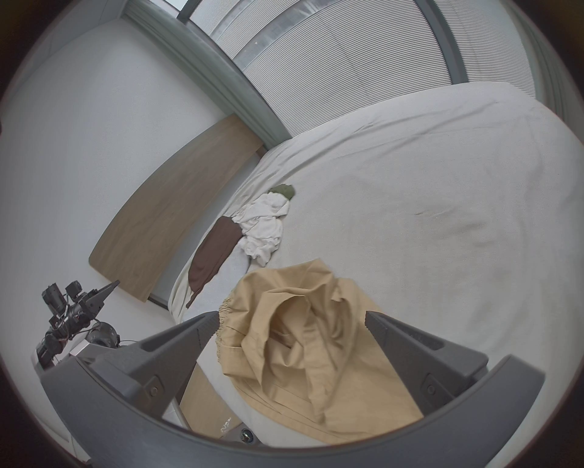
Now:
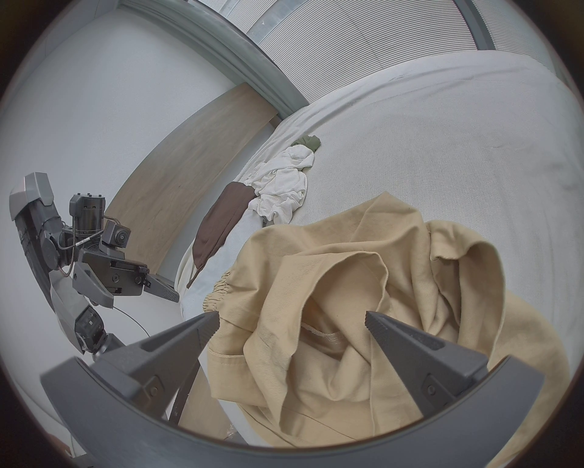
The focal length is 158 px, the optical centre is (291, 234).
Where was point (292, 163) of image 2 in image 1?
[271, 211]
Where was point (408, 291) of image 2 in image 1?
[323, 314]
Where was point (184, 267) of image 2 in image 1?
[178, 288]
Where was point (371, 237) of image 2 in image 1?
[308, 285]
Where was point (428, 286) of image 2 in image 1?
[331, 312]
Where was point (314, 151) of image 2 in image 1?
[289, 199]
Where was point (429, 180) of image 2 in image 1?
[359, 241]
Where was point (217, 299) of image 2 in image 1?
[223, 316]
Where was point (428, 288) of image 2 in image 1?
[331, 313]
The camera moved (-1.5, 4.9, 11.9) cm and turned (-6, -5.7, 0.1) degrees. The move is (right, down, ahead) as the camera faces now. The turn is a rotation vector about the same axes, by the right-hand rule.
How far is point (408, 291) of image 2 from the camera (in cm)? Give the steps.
Same point in image 1: (323, 314)
Lens distortion: too large to triangulate
Depth by eye: about 8.9 cm
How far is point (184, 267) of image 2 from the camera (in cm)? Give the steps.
Same point in image 1: (178, 288)
Lens distortion: too large to triangulate
Depth by eye: about 61.4 cm
